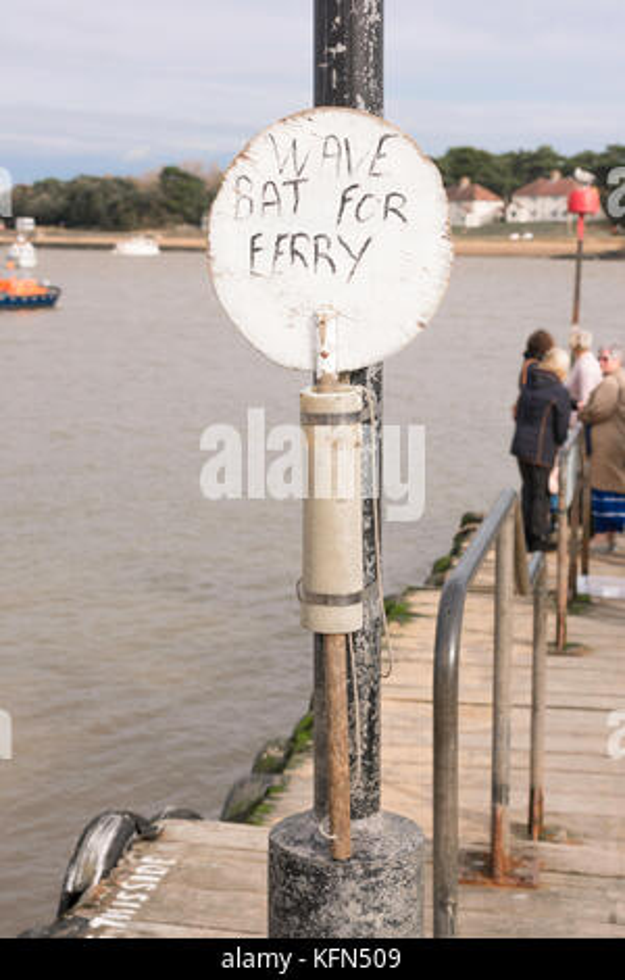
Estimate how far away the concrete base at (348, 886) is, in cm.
318.9
